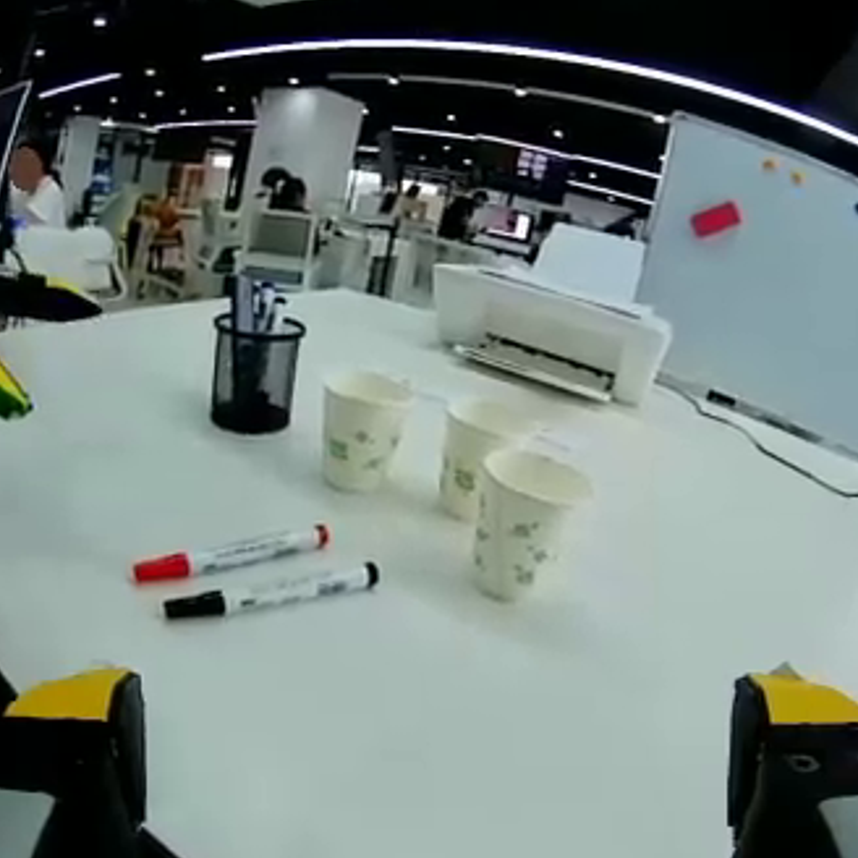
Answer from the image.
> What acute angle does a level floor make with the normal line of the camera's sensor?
21°
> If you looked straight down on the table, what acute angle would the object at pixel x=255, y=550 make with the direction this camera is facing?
45°
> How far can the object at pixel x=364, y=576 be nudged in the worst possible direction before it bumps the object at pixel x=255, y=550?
2.7 cm
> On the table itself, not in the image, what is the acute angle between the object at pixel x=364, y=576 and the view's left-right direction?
34°
